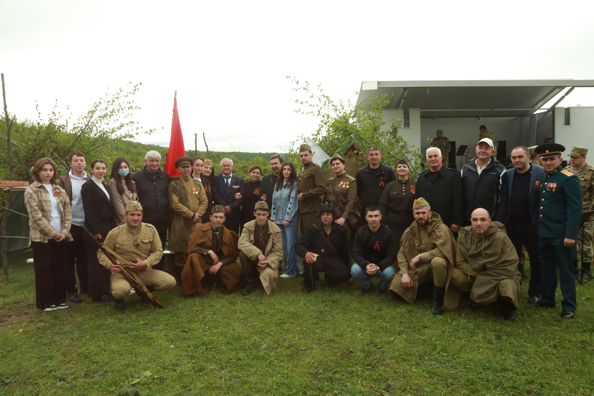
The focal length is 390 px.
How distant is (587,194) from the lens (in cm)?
577

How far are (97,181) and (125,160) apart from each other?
1.54 feet

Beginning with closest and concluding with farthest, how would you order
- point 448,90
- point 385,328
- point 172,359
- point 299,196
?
point 172,359 < point 385,328 < point 299,196 < point 448,90

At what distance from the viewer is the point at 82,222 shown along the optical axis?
16.8 feet

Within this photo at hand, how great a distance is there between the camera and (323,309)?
4609 mm

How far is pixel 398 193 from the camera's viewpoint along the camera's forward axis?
17.5 feet

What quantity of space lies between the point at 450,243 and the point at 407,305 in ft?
2.94

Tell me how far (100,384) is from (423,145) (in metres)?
17.1

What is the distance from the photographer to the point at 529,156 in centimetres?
517

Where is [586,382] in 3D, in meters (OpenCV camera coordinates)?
(2.11, 1.35, 2.86)

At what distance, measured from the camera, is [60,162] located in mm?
8367

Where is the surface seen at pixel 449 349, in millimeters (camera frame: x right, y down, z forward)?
(1344, 1332, 3439)

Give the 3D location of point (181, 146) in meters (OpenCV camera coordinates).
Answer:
(-2.26, -1.02, 7.69)

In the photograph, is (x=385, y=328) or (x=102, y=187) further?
(x=102, y=187)

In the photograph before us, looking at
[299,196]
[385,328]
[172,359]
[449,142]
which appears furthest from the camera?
[449,142]

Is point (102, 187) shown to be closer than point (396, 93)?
Yes

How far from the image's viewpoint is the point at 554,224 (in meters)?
4.17

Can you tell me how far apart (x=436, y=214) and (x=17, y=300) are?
18.7ft

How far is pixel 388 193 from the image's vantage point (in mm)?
5457

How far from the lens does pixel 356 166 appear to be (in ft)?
29.6

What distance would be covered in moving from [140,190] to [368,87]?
29.6 feet

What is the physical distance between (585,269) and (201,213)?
226 inches

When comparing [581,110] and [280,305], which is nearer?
[280,305]
